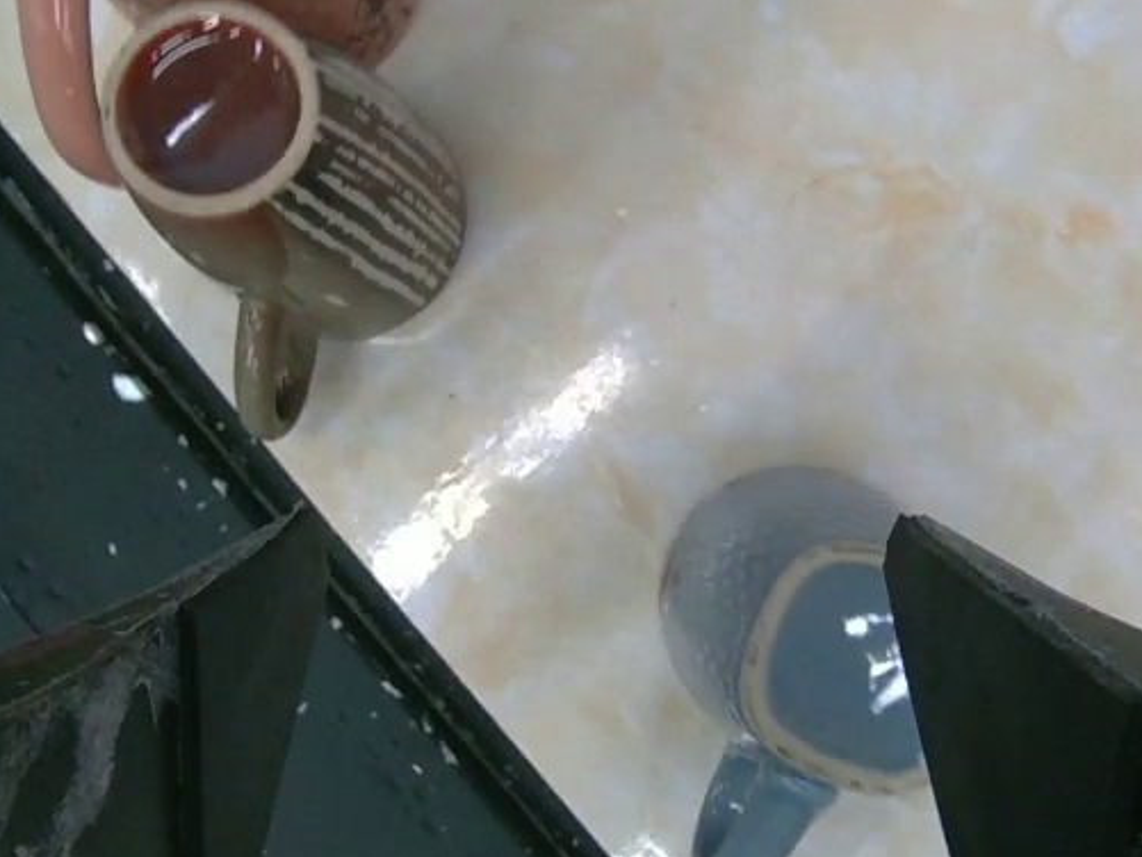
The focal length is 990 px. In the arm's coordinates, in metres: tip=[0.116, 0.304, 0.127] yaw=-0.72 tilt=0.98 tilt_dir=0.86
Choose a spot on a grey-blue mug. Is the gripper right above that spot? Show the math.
Grey-blue mug: at (776, 611)
Spot straight below the gripper: (617, 527)
Gap right in the image ≈ 0.030 m
Gap up in the image ≈ -0.014 m
Image right, in the arm's axes = (cos(yaw), sin(yaw)) = (cos(-0.72), sin(-0.72)) = (0.752, -0.659)
Image up, in the arm's axes = (-sin(yaw), cos(yaw)) = (0.659, 0.752)
Move = gap right × image right + gap up × image up = 0.030 × (0.752, -0.659) + (-0.014) × (0.659, 0.752) = (0.013, -0.030) m
Goal = tip + move = (0.116, 0.304) + (0.013, -0.030) = (0.129, 0.274) m
Length of the move = √(0.013² + (-0.030)²) = 0.033 m
Lined up (within 0.02 m)? 0.033 ≥ 0.02, so no
